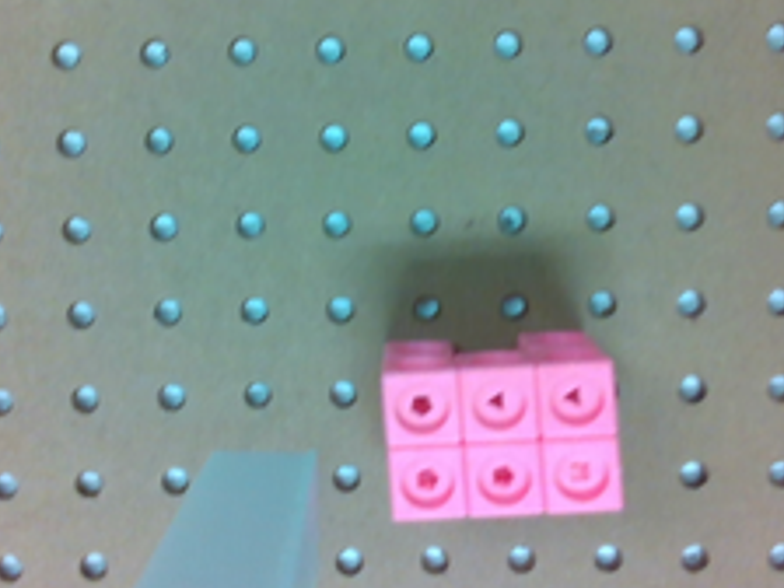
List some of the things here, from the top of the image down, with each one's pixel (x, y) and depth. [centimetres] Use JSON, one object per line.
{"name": "pink toy block", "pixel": [575, 376], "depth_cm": 27.3}
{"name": "pink toy block", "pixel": [418, 379], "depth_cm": 27.4}
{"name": "pink toy block", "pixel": [498, 386], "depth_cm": 27.5}
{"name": "pink toy block", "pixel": [586, 474], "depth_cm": 27.6}
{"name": "pink toy block", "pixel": [505, 481], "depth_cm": 27.8}
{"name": "pink toy block", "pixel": [428, 484], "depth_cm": 27.9}

